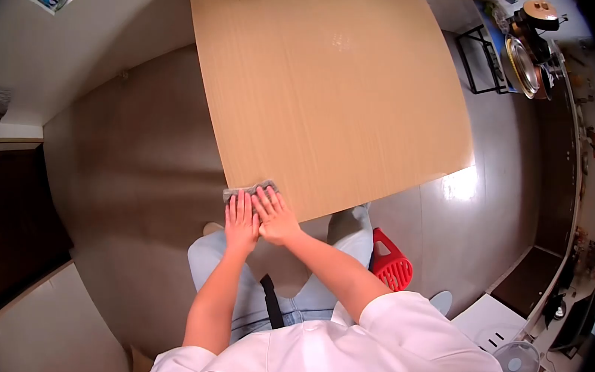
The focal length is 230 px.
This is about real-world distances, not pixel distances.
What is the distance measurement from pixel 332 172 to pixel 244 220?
0.259m

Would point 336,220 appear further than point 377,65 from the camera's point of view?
Yes

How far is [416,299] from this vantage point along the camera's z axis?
0.243m

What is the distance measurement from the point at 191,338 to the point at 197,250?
0.383 metres

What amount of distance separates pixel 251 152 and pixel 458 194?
4.639 ft

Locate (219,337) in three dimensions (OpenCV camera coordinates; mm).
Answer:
(-116, 234, 282)

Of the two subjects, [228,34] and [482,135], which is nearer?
[228,34]

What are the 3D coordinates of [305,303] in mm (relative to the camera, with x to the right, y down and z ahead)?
(25, 283, 504)

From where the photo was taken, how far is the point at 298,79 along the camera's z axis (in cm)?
55.7

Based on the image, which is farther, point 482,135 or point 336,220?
point 482,135

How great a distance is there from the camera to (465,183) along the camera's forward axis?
4.244 ft

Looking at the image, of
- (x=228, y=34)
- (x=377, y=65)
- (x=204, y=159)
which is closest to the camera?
(x=228, y=34)

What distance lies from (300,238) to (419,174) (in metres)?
0.445

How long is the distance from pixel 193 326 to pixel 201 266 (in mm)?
319

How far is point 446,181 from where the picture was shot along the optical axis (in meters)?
1.290

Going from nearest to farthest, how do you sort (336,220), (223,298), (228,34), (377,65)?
(223,298) < (228,34) < (377,65) < (336,220)

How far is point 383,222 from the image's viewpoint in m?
1.245

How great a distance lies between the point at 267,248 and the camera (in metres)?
1.133

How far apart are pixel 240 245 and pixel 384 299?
1.151ft

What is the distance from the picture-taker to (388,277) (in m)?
0.951

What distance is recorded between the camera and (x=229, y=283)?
38.0 centimetres

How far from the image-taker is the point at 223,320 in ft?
0.999

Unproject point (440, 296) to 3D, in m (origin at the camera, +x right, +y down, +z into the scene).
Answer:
(1.088, 0.809, 1.321)
